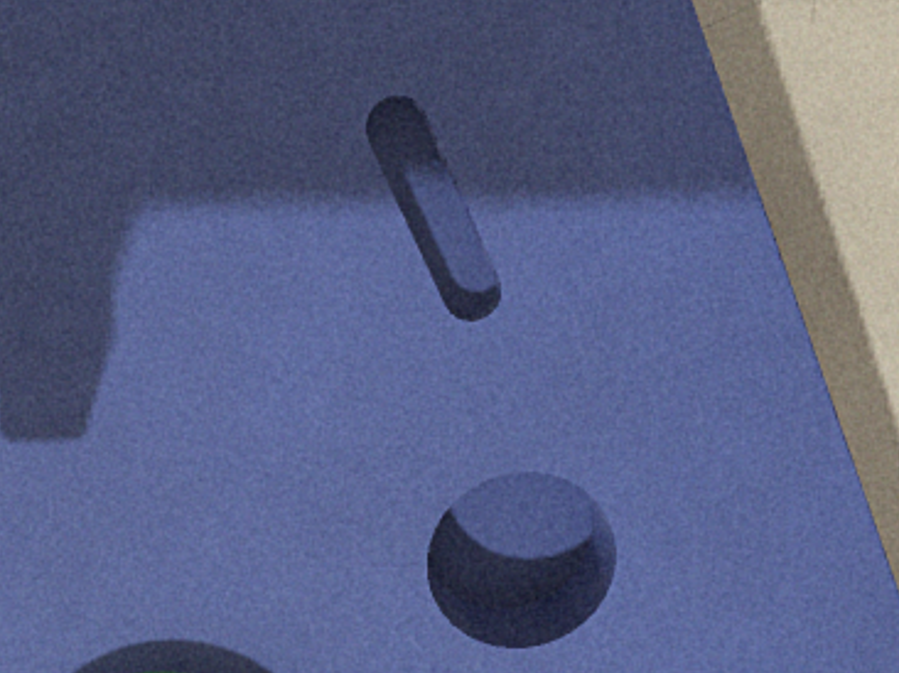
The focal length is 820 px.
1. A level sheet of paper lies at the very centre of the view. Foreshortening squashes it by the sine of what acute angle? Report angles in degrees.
78
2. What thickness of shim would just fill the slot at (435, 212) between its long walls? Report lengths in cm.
0.7
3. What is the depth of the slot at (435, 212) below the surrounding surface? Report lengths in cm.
0.4
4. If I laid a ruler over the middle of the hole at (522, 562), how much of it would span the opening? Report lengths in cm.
2.5
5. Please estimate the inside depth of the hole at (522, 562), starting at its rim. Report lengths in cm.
1.1
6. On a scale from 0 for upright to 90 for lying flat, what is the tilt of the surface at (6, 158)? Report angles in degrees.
90
